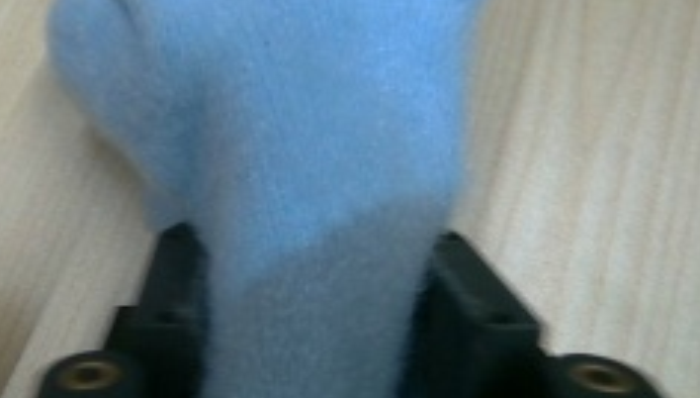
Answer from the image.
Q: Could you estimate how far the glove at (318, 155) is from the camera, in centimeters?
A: 8.2 cm.
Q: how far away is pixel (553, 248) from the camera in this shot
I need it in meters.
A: 0.125 m.
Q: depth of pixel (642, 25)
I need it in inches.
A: 5.9 in.
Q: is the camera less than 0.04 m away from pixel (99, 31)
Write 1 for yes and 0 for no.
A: 0
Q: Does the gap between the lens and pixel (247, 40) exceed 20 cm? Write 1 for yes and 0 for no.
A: 0
